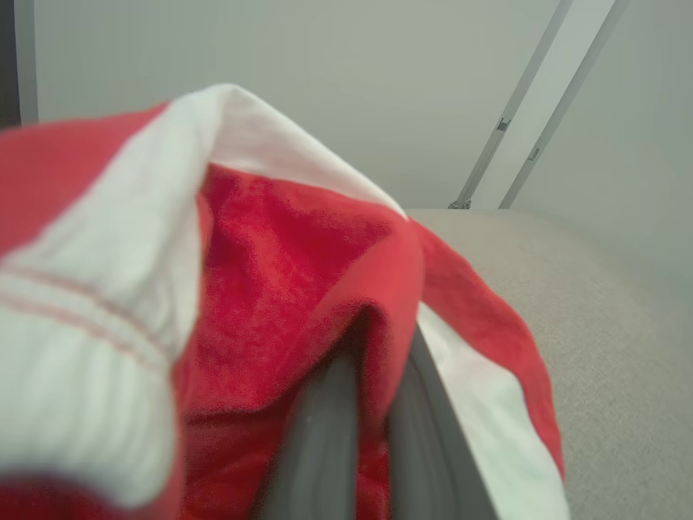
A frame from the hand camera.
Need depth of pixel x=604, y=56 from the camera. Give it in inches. roughly 31.8 in
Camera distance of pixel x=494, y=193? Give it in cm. roughly 113.3 cm
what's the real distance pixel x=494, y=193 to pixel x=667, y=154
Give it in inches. roughly 18.8 in
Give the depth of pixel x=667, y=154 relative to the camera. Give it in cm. roughly 71.9 cm
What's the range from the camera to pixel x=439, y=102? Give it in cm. roughly 83.3 cm
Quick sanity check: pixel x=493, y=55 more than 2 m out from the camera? no
